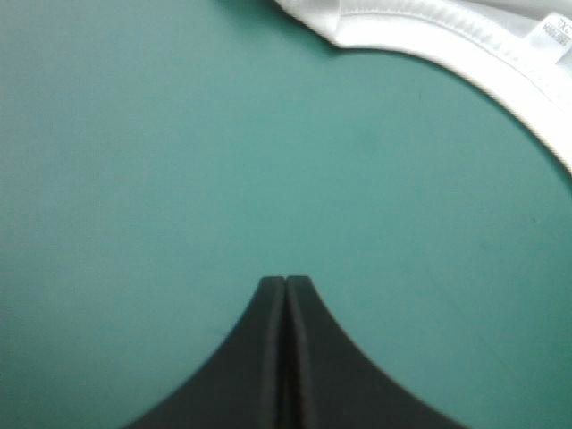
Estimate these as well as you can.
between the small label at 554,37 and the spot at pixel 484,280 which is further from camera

the small label at 554,37

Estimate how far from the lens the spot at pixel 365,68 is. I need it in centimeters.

17 cm

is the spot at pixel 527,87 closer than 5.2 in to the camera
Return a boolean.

false

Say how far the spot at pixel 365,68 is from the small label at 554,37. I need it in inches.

3 in

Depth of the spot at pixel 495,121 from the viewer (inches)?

7 in

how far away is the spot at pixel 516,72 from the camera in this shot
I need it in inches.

7 in

